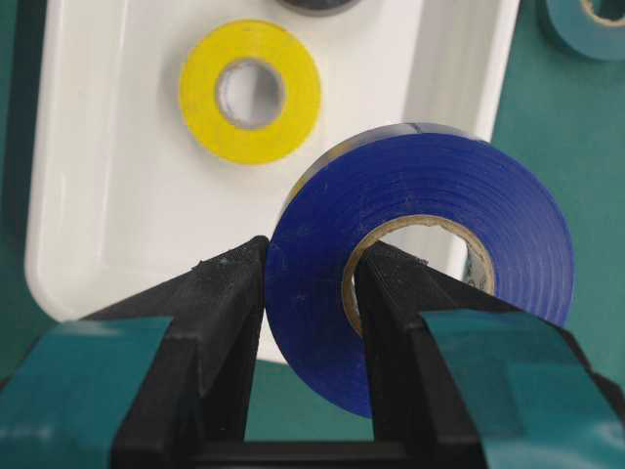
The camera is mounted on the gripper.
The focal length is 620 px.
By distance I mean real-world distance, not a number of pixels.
measured distance the spot at pixel column 234, row 258 to the spot at pixel column 575, row 301:
0.281 m.
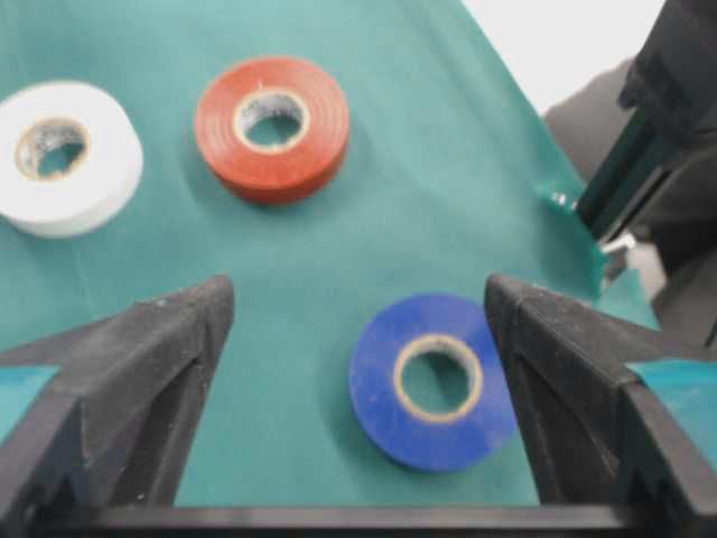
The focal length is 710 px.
measured distance the spot at pixel column 456, row 408 to the spot at pixel column 491, row 159:
0.128 m.
